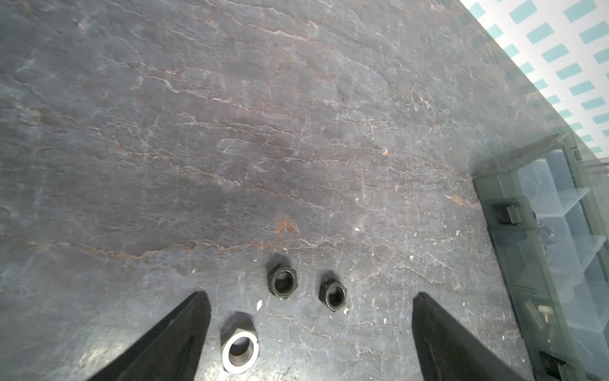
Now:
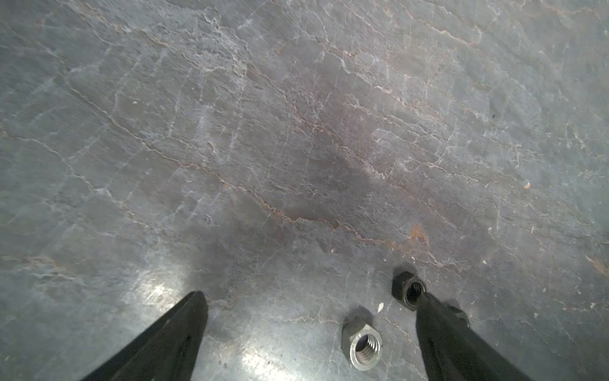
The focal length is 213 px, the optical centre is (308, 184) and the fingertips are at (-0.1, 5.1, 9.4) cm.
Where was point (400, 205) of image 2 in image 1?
[262, 205]
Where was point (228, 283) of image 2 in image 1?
[66, 347]
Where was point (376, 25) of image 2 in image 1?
[201, 38]
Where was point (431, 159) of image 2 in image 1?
[286, 153]
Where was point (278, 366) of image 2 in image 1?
out of view
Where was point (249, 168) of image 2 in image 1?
[68, 219]
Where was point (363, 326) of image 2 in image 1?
[233, 332]
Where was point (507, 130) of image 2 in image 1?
[358, 109]
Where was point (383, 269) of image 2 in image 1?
[254, 269]
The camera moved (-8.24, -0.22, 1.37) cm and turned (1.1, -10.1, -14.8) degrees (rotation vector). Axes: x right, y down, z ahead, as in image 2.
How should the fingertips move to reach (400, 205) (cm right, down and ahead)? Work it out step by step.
Same point in image 1: (262, 205)
Lens distortion: small
With the camera's turn undone = (262, 205) rotated by (-1.1, 10.1, 14.8) degrees = (296, 201)
Parallax in x = 296 − 400 = -104 px
Pixels from centre = 296 − 308 = -12 px
Depth = (focal length × move right − pixels from centre × move ahead) / parallax = (213 × (-8.24) − (-12) × 1.37) / (-104) = (-1755.12 − (-16.44)) / (-104) = -1738.68 / (-104) = 16.7 cm
Right of the camera = (x − centre x) × depth / focal length = (400 − 308) × 16.7 / 213 = 7.2 cm
Down from the camera = (y − centre y) × depth / focal length = (205 − 184) × 16.7 / 213 = 1.6 cm
Offset = (right, down, depth) − fingertips = (7.2, 1.6, 16.7) − (-0.1, 5.1, 9.4) = (7.3, -3.5, 7.3) cm
Would closing now pinch that exact spot? no
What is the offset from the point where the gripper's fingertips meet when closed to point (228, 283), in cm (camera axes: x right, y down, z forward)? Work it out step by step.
Same point in image 1: (66, 347)
Lens distortion: small
With the camera's turn undone = (66, 347) rotated by (-1.1, 10.1, 14.8) degrees = (110, 273)
Parallax in x = 110 − 228 = -118 px
Pixels from centre = 110 − 308 = -198 px
Depth = (focal length × move right − pixels from centre × move ahead) / parallax = (213 × (-8.24) − (-198) × 1.37) / (-118) = (-1755.12 − (-271.26)) / (-118) = -1483.86 / (-118) = 12.6 cm
Right of the camera ≈ -4.8 cm
Down from the camera ≈ 5.5 cm
Offset = (right, down, depth) − fingertips = (-4.8, 5.5, 12.6) − (-0.1, 5.1, 9.4) = (-4.7, 0.4, 3.2) cm
Would closing now pinch that exact spot? no
